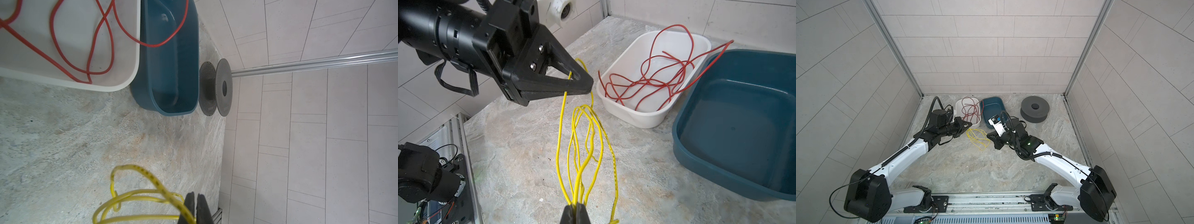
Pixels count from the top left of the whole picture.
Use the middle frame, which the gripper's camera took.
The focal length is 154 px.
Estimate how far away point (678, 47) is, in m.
0.386
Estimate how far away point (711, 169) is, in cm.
20.8
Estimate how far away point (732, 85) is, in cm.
32.6
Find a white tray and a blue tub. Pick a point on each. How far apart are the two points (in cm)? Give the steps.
White tray: at (644, 118), depth ~ 29.0 cm
Blue tub: at (745, 125), depth ~ 28.0 cm
Gap in the image plane ~ 17.8 cm
Depth gap = 29.0 - 28.0 = 1.0 cm
Distance = sqrt(gap in the image plane**2 + depth gap**2) = sqrt(17.8**2 + 1.0**2) = 17.8 cm
